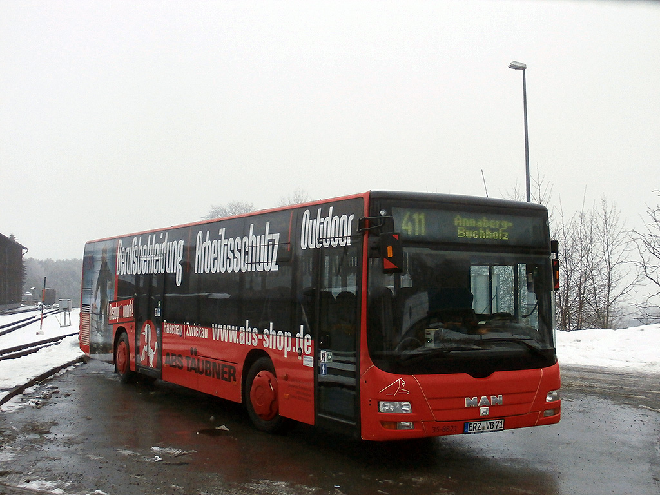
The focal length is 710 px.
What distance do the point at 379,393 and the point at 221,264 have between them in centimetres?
438

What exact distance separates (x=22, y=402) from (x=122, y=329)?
3116 mm

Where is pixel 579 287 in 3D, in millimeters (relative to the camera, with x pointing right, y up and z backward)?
(10204, -1619, -29188)

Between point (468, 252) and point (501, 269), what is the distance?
0.45m

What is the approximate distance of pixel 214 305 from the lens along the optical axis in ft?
34.8

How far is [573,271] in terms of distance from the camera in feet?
96.6

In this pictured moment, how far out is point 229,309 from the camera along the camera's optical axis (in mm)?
10148

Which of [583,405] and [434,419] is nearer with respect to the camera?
[434,419]

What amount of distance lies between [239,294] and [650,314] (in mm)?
22393

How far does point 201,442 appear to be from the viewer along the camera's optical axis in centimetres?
859

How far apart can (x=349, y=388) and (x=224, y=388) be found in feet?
10.9

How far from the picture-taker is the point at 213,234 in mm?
11000

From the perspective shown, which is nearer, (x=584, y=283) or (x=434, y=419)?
(x=434, y=419)

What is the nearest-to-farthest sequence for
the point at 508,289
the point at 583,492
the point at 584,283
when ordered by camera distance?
the point at 583,492
the point at 508,289
the point at 584,283

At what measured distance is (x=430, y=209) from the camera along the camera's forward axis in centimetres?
738

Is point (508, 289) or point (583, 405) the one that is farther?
point (583, 405)

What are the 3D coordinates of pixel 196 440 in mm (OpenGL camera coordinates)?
(-1631, -2354, -8711)

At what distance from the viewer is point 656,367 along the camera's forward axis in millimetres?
17188

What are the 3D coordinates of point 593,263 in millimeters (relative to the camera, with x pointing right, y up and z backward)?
(10823, -648, -29297)

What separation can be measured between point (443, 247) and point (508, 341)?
1.19m

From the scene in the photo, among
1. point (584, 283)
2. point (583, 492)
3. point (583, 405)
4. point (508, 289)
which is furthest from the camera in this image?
point (584, 283)

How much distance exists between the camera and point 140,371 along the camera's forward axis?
13.4 metres

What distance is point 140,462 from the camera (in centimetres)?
745
